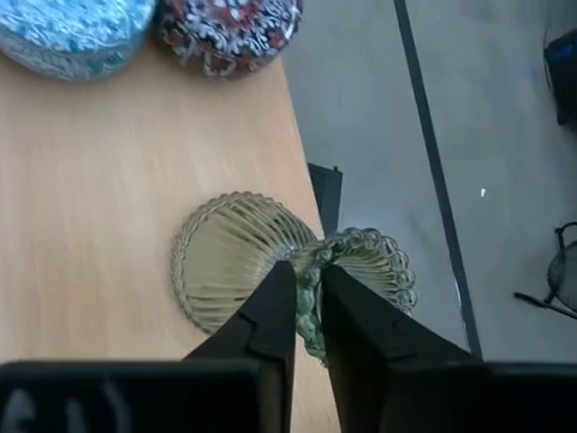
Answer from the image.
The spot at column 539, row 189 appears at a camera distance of two hundred four centimetres.
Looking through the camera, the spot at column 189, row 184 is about eighteen centimetres away.
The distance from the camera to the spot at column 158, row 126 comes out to seventeen centimetres.
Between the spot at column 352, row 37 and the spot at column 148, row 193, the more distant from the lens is the spot at column 352, row 37.
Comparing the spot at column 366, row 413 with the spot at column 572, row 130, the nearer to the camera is the spot at column 366, row 413.
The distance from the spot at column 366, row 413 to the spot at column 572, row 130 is two hundred seventy-four centimetres.
